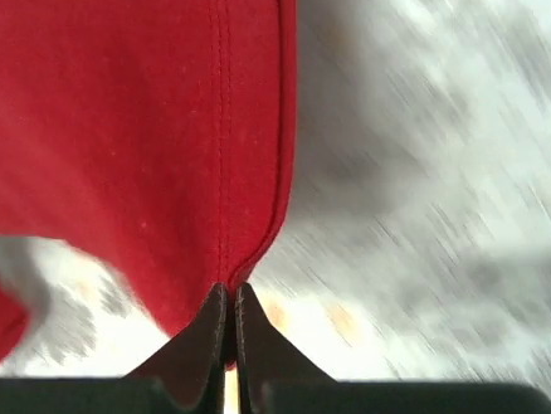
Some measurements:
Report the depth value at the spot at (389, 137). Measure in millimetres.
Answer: 217 millimetres
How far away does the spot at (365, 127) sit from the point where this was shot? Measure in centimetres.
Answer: 22.3 centimetres
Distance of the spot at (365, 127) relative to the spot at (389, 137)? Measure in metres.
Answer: 0.012 metres
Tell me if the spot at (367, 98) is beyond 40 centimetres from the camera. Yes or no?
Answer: no
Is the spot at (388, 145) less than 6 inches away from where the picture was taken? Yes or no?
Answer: no
